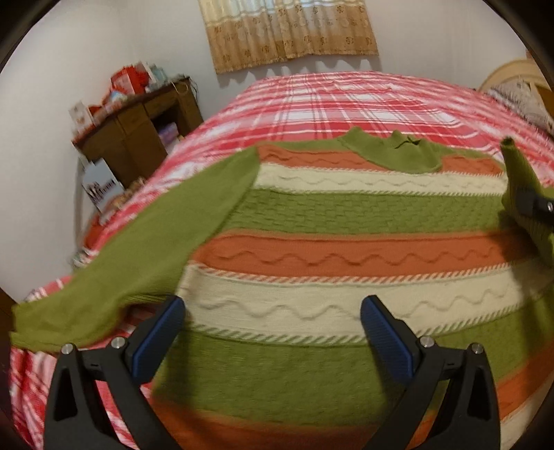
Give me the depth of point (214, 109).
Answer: 185.4 cm.
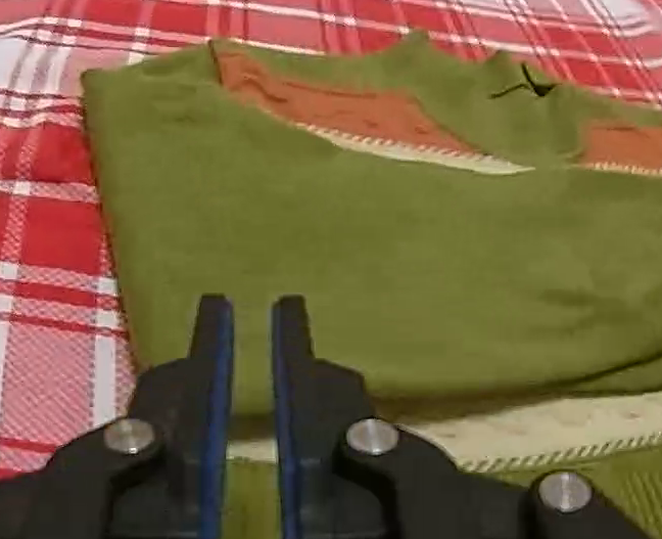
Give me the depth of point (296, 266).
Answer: 22.3 cm.
